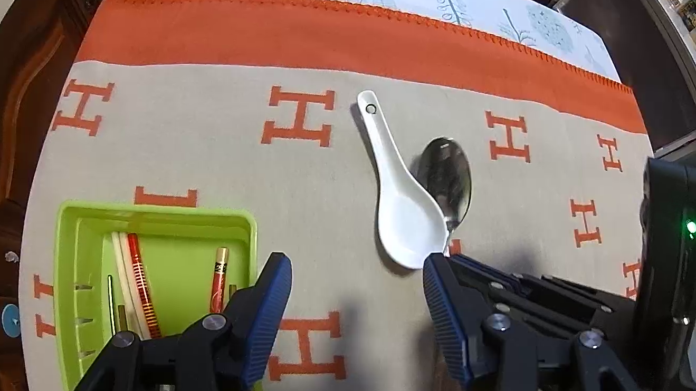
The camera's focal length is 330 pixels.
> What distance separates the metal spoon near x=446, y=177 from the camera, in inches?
Maybe 8.3 inches.
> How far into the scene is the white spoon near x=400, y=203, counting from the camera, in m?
Maybe 0.209 metres.
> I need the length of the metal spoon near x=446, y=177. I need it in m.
It's 0.052 metres long.
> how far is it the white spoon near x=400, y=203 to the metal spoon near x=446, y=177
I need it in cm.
It's about 3.5 centimetres.
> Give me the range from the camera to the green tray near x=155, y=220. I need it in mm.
Maybe 145 millimetres.
